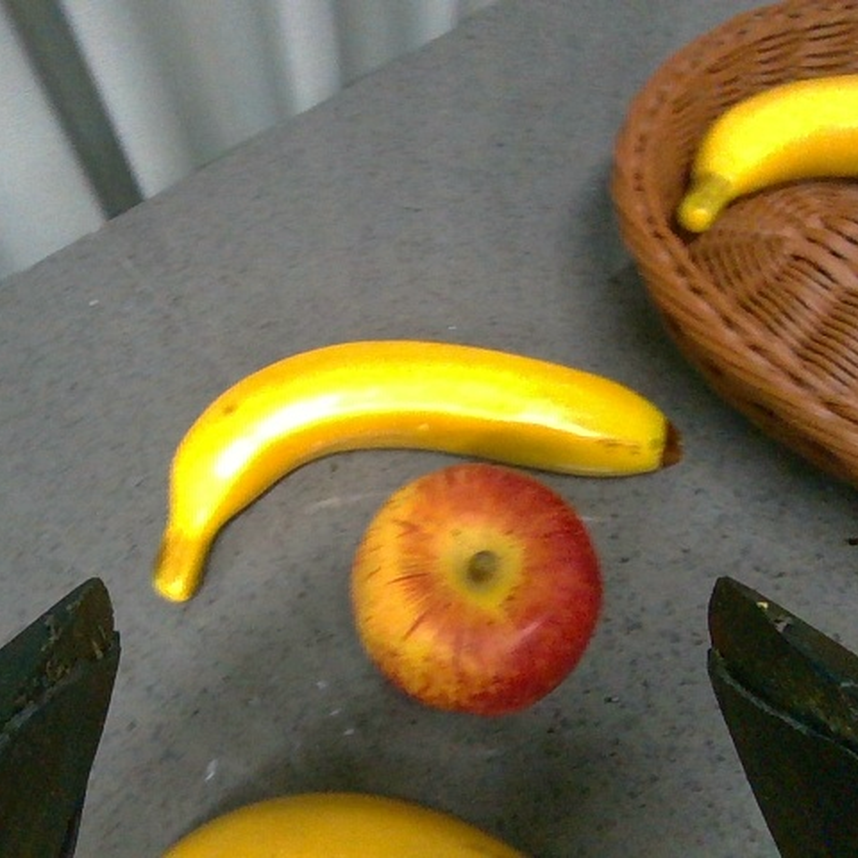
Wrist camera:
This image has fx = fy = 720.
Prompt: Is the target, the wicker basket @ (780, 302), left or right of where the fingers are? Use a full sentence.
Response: The wicker basket @ (780, 302) is positioned to the gripper's right.

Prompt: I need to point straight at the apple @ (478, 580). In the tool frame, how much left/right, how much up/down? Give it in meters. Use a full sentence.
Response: The sideways and vertical offset from the gripper's axis to the apple @ (478, 580) is 0.030 m right and 0.057 m down.

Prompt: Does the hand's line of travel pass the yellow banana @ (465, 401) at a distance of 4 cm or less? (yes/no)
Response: no

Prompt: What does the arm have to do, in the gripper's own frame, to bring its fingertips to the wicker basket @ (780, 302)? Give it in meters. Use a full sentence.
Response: The fingertips will meet the wicker basket @ (780, 302) after a gripper-frame move of 0.172 m right, 0.026 m down and 0.197 m forward.

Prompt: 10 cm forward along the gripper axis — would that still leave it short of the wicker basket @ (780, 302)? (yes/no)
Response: yes

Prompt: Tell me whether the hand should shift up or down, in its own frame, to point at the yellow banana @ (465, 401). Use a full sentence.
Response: For pointing at the yellow banana @ (465, 401), the required vertical shift in the gripper's own frame is down.

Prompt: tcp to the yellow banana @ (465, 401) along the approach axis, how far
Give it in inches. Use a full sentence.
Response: Along the tool axis, the yellow banana @ (465, 401) sits beyond the tool tip by 5.9 in.

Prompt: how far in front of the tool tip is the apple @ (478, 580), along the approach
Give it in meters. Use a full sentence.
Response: Along where the gripper points, the separation between its tips and the apple @ (478, 580) is 0.067 m.

